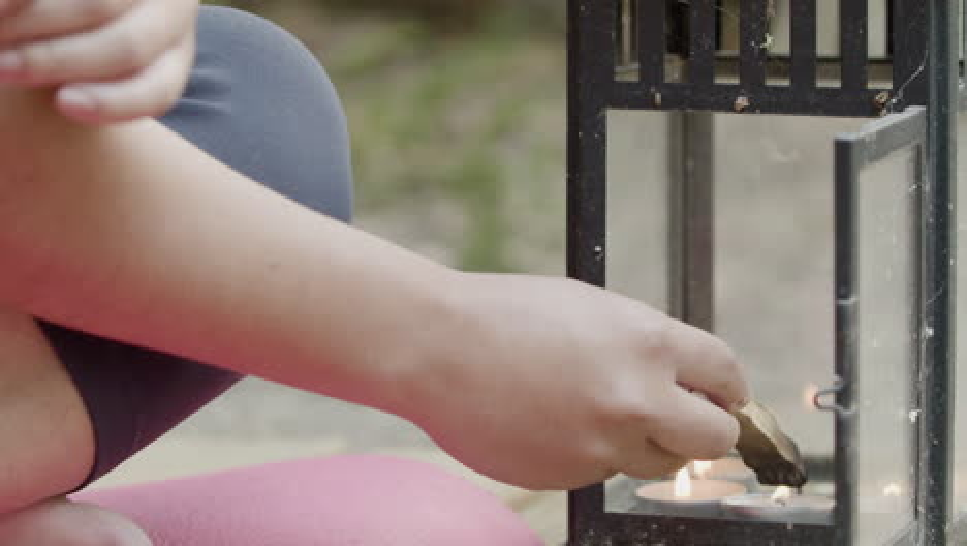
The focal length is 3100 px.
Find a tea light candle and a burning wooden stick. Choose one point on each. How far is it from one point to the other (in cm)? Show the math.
Tea light candle: pixel (687, 497), depth ≈ 114.4 cm
Burning wooden stick: pixel (769, 447), depth ≈ 102.9 cm
Difference in the image plane ≈ 3.2 cm
Depth difference = 114.4 − 102.9 = 11.5 cm
Straight-line distance = √(difference in the image plane² + depth difference²) = √(3.2² + 11.5²) = 11.9 cm
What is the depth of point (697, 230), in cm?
126.4
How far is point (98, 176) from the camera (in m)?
0.809
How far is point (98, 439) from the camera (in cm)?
90.5
